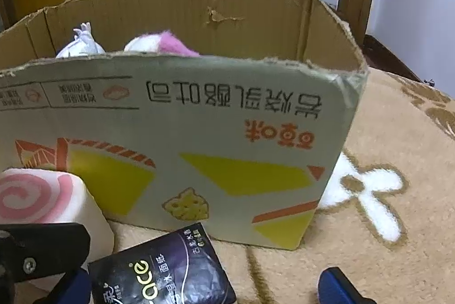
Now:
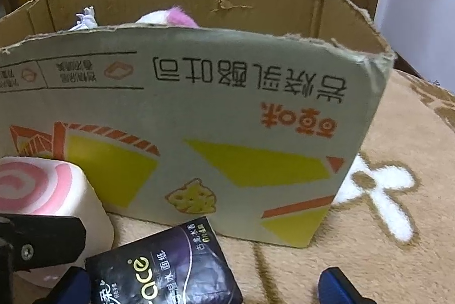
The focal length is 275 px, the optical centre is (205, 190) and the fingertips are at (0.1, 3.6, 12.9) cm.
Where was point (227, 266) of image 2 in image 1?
[221, 268]
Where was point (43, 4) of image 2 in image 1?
[41, 18]
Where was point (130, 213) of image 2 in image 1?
[129, 220]
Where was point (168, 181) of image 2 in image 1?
[164, 191]
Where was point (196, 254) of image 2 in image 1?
[192, 257]
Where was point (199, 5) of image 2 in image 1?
[191, 17]
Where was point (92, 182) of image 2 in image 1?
[93, 192]
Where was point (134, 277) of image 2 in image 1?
[136, 279]
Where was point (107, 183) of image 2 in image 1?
[107, 193]
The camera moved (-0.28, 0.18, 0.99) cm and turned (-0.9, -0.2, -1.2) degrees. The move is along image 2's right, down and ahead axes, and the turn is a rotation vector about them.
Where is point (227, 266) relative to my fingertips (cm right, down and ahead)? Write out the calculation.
Same point in image 1: (221, 268)
Lens distortion: small
Without the rotation = (221, 268) rotated by (0.9, 0.2, 1.2) degrees = (220, 264)
Disparity in x = 220 - 227 = -7 px, too small to triangulate
Depth ~ 11.4 cm
Right of the camera = (x - centre x) * depth / focal length = (227 - 205) * 11.4 / 275 = 0.9 cm
Down from the camera = (y - centre y) * depth / focal length = (266 - 190) * 11.4 / 275 = 3.2 cm
Offset = (right, down, depth) - fingertips = (0.9, 3.2, 11.4) - (0.1, 3.6, 12.9) = (0.8, -0.4, -1.5) cm
Would the fingertips close on that exact spot? yes
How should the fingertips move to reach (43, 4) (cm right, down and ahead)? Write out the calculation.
Same point in image 1: (41, 18)
Lens distortion: too large to triangulate
Depth ~ 17.4 cm
Right of the camera ~ -14.7 cm
Down from the camera ~ -16.9 cm
Offset = (right, down, depth) - fingertips = (-14.7, -16.9, 17.4) - (0.1, 3.6, 12.9) = (-14.8, -20.5, 4.5) cm
Would the fingertips close on that exact spot? no
